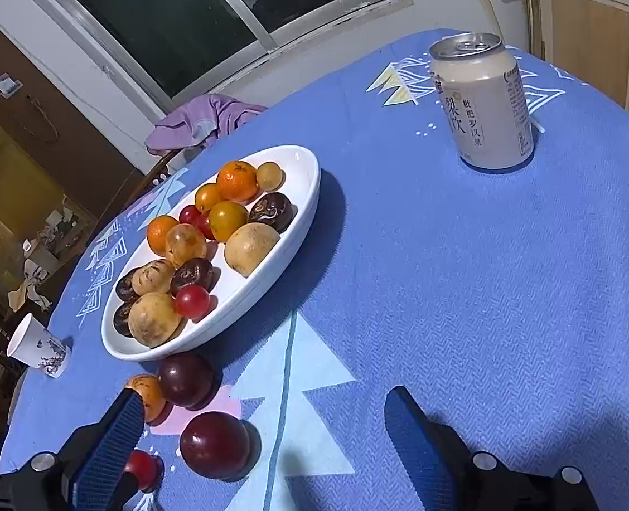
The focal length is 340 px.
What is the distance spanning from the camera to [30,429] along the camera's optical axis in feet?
1.013

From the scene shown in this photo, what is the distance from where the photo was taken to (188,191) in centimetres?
49.2

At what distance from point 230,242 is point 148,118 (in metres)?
1.366

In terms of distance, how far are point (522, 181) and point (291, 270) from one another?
0.185 meters

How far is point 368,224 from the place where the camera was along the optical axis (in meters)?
0.253

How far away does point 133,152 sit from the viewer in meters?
1.377

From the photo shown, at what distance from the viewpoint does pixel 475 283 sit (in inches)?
7.01

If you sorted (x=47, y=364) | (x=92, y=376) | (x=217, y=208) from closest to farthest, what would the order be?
(x=217, y=208)
(x=92, y=376)
(x=47, y=364)

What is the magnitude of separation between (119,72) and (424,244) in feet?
5.032

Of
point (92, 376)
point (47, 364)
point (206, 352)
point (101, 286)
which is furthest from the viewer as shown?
point (101, 286)

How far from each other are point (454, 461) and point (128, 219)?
2.202ft

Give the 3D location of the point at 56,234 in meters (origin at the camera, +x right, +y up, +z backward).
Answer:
(-1.294, 0.149, -1.390)

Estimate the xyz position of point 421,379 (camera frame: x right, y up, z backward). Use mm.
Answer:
(55, -59, -158)

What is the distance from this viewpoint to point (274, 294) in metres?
0.253

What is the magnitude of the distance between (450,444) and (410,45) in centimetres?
53.2

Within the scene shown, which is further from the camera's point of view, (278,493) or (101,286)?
(101,286)

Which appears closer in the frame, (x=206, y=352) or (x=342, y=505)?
(x=342, y=505)

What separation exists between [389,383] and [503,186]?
15.6cm

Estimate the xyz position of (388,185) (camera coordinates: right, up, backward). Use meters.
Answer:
(0.060, 0.057, -0.272)

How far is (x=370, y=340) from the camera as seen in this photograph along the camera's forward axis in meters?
0.188

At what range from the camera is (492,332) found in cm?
15.4

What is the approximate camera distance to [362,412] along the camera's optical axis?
0.527 ft

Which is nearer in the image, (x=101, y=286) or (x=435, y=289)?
(x=435, y=289)
